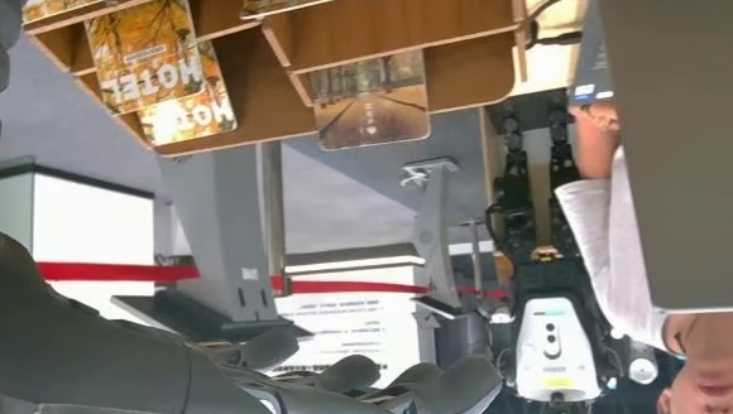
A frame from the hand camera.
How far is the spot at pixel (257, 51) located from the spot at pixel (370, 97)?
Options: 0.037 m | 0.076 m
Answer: 0.076 m
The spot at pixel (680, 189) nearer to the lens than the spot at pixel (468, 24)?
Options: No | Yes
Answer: No
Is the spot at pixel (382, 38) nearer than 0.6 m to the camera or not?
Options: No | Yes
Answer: Yes
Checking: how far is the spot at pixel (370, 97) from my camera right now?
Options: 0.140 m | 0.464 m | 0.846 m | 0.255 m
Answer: 0.255 m
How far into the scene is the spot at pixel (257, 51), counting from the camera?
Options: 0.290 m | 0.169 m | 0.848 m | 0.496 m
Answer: 0.290 m
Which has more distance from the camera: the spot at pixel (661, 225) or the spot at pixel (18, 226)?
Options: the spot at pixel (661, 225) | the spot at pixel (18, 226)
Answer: the spot at pixel (18, 226)
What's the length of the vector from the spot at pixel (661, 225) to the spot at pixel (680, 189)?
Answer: 0.024 m.
